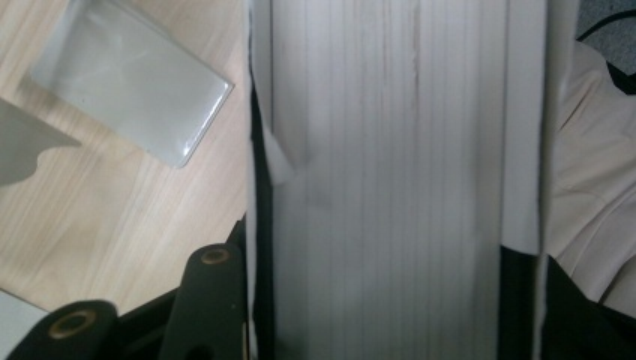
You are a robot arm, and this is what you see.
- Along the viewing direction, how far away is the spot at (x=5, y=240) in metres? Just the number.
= 0.27
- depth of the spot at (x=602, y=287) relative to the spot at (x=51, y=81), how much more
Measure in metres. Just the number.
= 0.08
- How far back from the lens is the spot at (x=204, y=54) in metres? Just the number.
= 0.26
